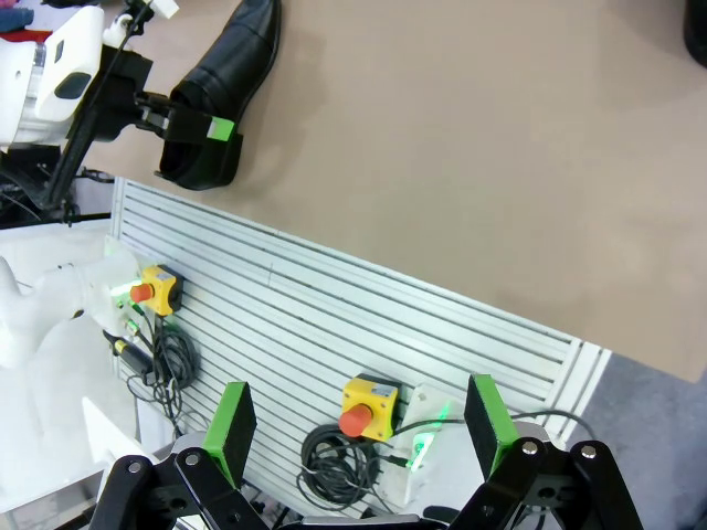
- the point at x=244, y=55 depth (inches): 16
- the point at x=18, y=254 z distance from camera (inches): 55
- distance from the point at x=70, y=445 to the point at x=263, y=404 (inches): 72
- the point at x=328, y=162 camera range (inches): 17
- sensor-to-point at x=263, y=404 distance (inches): 29
